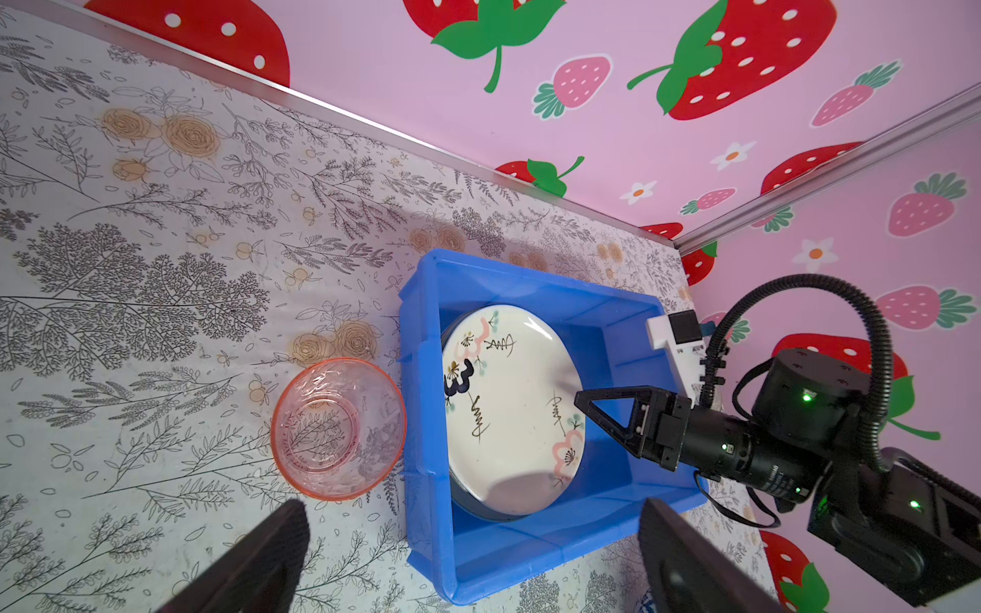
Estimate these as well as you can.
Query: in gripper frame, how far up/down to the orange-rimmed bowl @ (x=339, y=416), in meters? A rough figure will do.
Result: Down by 0.12 meters
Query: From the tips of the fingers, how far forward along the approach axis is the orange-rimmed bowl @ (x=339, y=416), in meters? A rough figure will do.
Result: 0.18 meters
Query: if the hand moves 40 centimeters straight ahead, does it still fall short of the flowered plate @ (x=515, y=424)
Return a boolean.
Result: False
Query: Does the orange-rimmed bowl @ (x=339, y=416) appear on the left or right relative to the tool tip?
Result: Left
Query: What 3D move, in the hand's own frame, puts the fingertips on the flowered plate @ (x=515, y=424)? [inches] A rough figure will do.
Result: Right by 2 inches / down by 7 inches / forward by 9 inches
